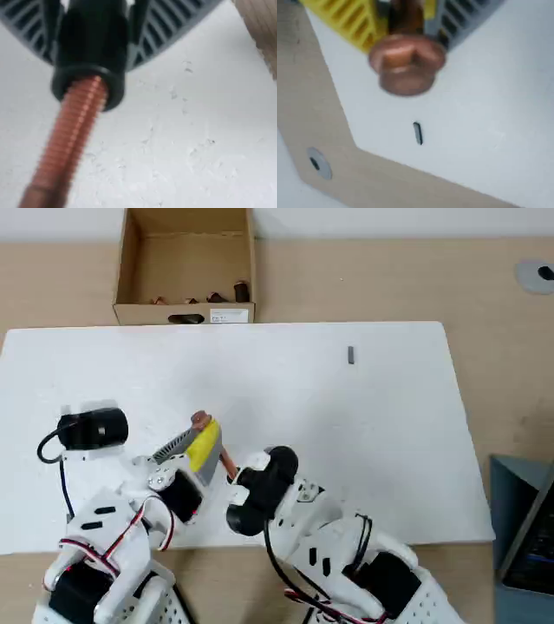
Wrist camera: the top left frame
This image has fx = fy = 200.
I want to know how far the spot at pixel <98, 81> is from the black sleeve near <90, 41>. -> 0.5 in
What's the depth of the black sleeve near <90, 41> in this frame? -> 2.2 in
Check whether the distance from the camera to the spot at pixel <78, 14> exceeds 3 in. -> no
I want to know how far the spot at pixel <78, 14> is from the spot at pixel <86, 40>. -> 0.4 in
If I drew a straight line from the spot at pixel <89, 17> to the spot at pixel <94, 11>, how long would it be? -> 0.1 in
